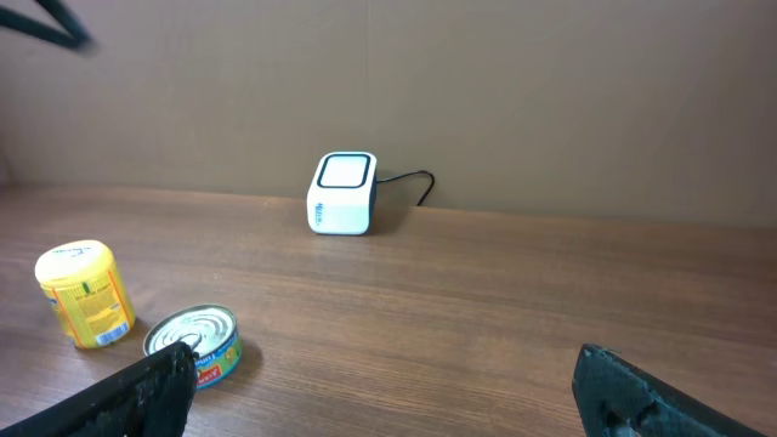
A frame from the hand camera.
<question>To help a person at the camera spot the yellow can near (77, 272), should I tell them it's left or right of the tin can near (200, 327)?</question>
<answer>left</answer>
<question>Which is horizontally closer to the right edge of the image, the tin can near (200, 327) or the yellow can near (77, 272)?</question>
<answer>the tin can</answer>
